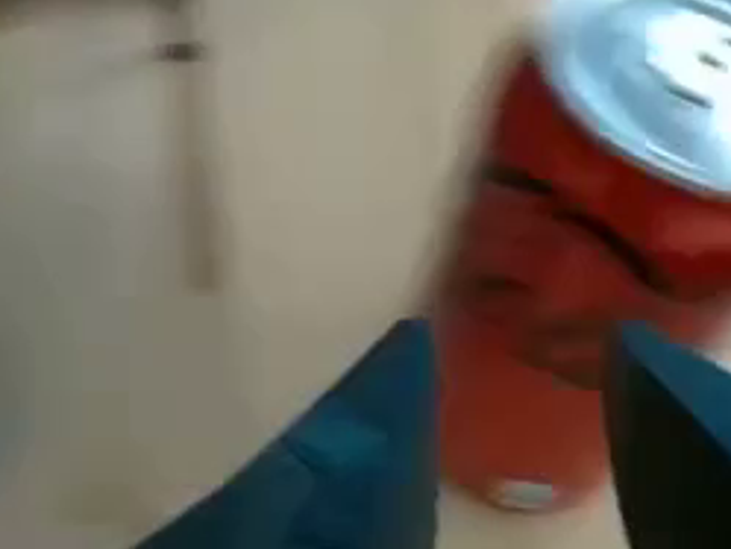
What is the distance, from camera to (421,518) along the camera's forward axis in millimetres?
85

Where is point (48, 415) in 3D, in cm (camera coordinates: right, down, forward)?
(-12.2, 5.4, 39.0)

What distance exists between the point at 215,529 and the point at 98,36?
1.585 ft

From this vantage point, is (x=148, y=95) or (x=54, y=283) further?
(x=148, y=95)

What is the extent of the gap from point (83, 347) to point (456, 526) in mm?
222

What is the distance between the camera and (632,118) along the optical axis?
148 mm

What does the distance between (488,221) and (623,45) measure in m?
0.04

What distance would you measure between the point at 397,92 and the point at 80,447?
187 mm

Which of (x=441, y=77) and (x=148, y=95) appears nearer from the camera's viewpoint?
(x=441, y=77)

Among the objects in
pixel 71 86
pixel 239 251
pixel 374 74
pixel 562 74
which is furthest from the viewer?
pixel 71 86

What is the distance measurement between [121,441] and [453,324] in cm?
23.1

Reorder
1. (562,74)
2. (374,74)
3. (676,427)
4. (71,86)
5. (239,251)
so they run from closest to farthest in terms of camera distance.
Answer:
(676,427) → (562,74) → (239,251) → (374,74) → (71,86)

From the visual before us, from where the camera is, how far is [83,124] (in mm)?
473

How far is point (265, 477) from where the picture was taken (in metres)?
0.07

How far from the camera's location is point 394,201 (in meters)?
0.29

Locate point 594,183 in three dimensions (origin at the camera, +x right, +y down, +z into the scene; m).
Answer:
(0.037, -0.015, 0.149)

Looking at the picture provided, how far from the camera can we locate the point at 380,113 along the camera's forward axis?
0.31 m

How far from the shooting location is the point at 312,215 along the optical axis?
0.923ft

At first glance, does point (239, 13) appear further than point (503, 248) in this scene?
Yes

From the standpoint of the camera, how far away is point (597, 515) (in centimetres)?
24.3

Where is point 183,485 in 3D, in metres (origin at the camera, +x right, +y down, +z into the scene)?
(-0.069, 0.080, 0.381)

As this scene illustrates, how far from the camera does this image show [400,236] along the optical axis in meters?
0.28

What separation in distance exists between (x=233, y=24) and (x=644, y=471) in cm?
26.4
